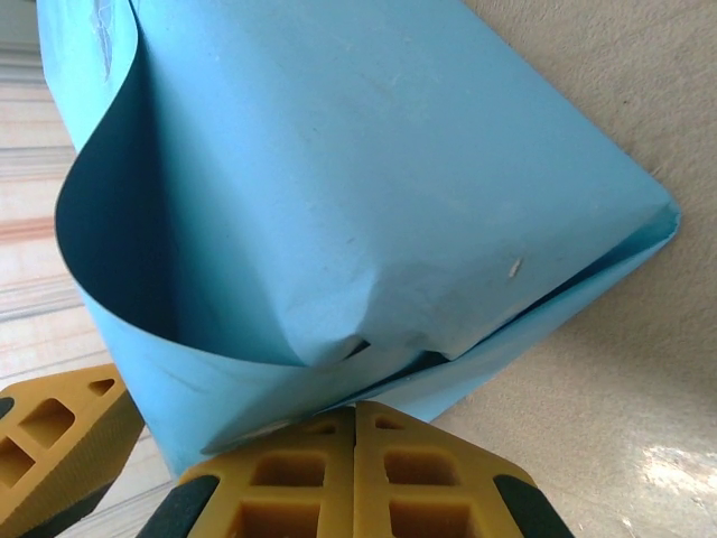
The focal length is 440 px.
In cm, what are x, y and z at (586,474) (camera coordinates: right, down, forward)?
(5.5, 5.0, 10.5)

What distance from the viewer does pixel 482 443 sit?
0.432ft

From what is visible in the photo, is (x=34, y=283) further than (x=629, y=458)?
Yes

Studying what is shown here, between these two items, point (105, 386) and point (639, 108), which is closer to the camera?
point (639, 108)

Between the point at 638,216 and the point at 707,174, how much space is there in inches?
0.50

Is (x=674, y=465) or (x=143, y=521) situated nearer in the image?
(x=674, y=465)

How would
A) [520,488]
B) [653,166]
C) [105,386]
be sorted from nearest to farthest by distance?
[520,488] → [653,166] → [105,386]

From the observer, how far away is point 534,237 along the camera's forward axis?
73 millimetres

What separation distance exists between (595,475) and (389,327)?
75mm

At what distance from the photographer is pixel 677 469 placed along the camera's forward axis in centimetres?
8.8

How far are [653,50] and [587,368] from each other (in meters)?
0.07

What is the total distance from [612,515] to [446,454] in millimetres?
61

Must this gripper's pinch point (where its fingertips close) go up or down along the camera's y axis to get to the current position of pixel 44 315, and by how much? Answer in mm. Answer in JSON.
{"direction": "down", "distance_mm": 34}

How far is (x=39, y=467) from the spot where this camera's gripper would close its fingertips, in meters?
0.08

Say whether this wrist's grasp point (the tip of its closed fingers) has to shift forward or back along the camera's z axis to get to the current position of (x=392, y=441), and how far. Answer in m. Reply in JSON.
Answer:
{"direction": "back", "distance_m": 0.019}

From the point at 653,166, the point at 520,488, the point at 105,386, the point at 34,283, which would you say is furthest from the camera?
the point at 34,283

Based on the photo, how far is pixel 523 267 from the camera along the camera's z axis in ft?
0.24

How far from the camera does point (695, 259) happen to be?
0.258 ft

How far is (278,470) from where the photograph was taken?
2.87 inches

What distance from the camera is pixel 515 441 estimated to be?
0.12 meters

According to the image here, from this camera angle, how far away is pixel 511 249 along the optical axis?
7.2 cm

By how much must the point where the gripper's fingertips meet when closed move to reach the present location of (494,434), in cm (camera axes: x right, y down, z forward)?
(3.9, 1.5, 3.3)

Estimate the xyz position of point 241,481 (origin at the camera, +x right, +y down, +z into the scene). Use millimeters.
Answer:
(-16, 31, 63)

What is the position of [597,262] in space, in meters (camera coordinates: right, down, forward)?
(0.046, -0.001, 0.084)

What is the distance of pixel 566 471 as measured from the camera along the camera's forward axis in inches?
4.30

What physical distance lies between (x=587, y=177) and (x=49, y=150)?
76.5 centimetres

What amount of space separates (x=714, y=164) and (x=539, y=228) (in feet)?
0.10
